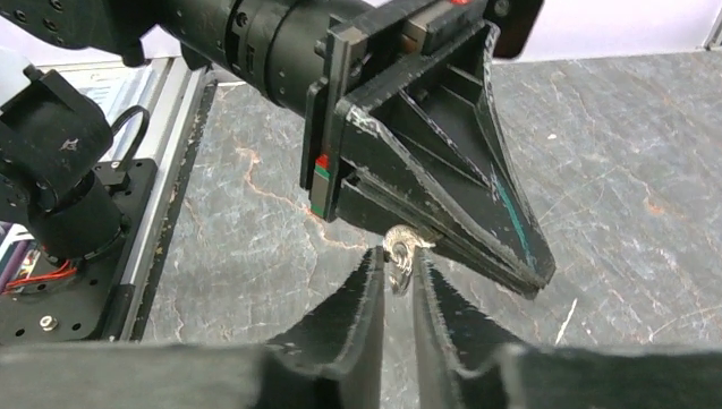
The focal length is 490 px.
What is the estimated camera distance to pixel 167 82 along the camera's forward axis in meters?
0.62

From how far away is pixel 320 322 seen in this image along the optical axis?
0.09 meters

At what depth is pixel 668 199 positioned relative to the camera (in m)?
0.43

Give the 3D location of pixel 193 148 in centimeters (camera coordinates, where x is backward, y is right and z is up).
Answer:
(-53.3, -17.5, 5.9)

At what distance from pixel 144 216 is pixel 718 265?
19.70 inches

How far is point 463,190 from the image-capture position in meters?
0.17

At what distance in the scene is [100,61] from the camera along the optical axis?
66.3 cm

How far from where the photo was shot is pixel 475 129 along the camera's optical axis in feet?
0.61

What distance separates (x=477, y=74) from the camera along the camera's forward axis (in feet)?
0.64

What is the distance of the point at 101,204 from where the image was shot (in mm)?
413

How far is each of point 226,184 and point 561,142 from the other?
343mm

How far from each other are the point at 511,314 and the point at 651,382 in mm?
355

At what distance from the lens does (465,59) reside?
20.0 centimetres

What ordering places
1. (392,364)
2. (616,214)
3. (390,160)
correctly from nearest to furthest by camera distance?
(390,160)
(392,364)
(616,214)

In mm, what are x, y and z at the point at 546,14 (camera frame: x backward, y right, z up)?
(-635, 251, 256)

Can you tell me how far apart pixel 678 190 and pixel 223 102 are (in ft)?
1.63

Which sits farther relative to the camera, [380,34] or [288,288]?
[288,288]

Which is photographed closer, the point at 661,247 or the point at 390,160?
the point at 390,160

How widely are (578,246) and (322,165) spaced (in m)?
0.30

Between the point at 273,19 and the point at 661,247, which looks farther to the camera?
the point at 661,247

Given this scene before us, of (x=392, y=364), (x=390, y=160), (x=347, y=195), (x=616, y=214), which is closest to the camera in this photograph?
(x=390, y=160)

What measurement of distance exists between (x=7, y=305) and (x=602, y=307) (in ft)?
1.52

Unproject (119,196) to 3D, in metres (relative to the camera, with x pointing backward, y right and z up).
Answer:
(-0.478, -0.224, 0.008)
